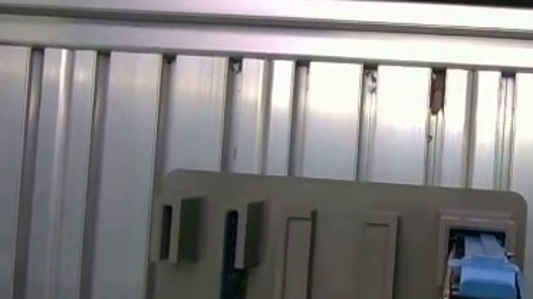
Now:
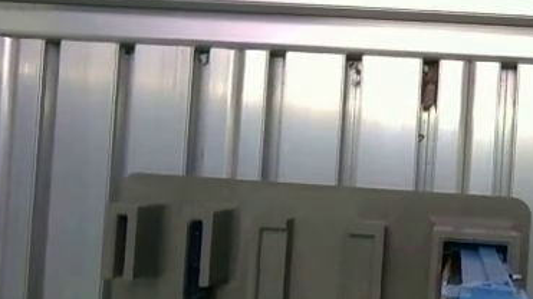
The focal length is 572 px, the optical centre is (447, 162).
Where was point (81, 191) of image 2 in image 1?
[128, 185]
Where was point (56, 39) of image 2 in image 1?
[106, 50]
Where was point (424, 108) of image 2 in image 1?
[432, 112]
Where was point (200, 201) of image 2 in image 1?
[234, 194]
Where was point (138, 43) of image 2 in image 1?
[179, 54]
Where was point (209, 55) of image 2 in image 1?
[241, 64]
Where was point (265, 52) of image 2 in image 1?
[291, 62]
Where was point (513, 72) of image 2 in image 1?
[512, 80]
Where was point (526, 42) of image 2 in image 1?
[524, 53]
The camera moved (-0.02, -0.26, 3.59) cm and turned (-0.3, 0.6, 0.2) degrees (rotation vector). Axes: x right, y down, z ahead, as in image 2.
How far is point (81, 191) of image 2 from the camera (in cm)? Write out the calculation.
Match in image 1: (128, 185)
Lens distortion: small
Corrected for the turn = (128, 185) rotated by (0.3, -0.6, -0.2) degrees = (120, 183)
Disparity in x = 120 − 81 = 39 px
Pixels from centre = 120 − 447 = -327 px
Depth = (focal length × move right − pixels from centre × move ahead) / disparity = (572 × (-0.02) − (-327) × 3.59) / 39 = (-11.44 − (-1173.93)) / 39 = 1162.49 / 39 = 29.8 cm
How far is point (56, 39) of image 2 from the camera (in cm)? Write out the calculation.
Match in image 1: (106, 50)
Lens distortion: too large to triangulate
Depth ≈ 29.7 cm
